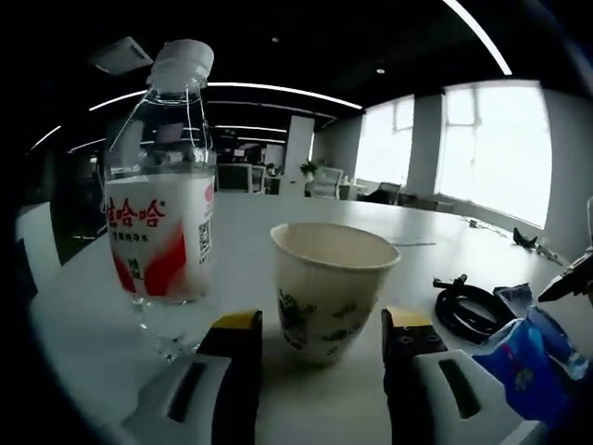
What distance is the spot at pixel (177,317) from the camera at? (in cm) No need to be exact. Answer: It's about 7 cm away.
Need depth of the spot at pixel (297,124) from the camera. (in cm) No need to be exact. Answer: It's roughly 507 cm from the lens.
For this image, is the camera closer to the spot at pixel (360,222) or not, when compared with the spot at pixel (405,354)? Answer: No.
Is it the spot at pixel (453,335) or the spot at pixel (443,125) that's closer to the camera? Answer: The spot at pixel (453,335).
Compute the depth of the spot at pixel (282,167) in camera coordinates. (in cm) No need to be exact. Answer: Around 537 cm.
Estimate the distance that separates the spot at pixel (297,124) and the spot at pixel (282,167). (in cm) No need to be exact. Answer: They're about 134 cm apart.
